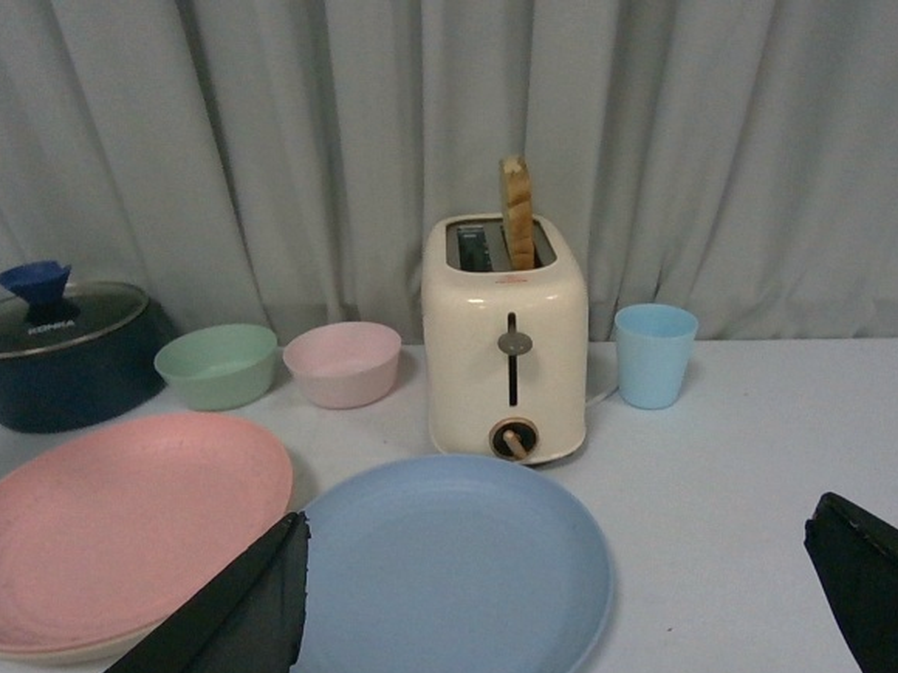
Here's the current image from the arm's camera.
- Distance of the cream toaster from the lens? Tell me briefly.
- 446 mm, roughly.
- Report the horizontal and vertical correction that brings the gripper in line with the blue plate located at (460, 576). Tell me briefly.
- 25 mm to the left and 258 mm down should do it.
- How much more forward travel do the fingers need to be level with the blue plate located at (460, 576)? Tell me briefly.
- Something like 221 mm.
